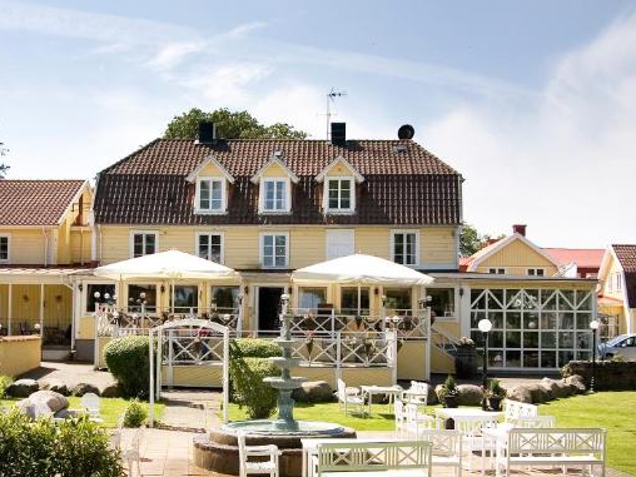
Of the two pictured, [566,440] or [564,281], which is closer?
[566,440]

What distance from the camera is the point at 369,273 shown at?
22944 mm

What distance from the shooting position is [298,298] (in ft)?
99.8

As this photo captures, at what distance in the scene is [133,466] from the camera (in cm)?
1198

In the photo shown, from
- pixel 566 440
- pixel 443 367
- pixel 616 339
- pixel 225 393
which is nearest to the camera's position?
pixel 566 440

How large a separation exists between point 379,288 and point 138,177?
10.2 meters

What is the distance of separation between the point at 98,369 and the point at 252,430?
13645mm

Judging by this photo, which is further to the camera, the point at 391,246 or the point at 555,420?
the point at 391,246

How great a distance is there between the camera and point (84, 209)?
3902 cm

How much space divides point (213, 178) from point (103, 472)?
23.6 meters

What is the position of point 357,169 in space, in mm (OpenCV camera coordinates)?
(1464, -2575, 32780)

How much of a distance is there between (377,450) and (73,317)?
73.0 feet

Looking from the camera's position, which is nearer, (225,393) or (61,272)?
(225,393)

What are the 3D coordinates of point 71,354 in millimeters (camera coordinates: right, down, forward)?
(-8426, 3978, 28614)

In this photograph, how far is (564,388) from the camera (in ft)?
81.3

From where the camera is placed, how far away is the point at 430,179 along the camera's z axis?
3231cm

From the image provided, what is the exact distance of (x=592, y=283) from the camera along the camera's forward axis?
3027 centimetres

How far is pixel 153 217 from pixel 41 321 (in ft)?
18.4

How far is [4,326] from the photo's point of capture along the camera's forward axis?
1330 inches

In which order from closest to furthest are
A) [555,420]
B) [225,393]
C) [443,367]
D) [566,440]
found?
[566,440] < [225,393] < [555,420] < [443,367]

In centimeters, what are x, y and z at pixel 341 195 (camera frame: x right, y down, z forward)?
(83, -155, 3196)

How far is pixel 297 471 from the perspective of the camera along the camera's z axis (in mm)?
12018

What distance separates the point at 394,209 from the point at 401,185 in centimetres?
111
